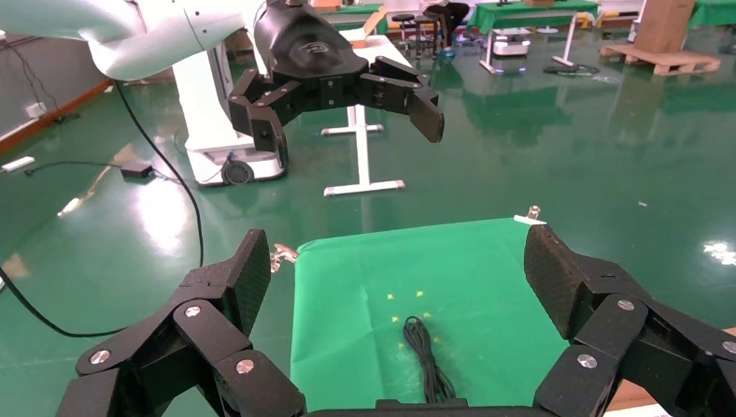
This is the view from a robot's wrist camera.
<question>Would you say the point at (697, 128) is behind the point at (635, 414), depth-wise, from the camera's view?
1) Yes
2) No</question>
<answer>1)</answer>
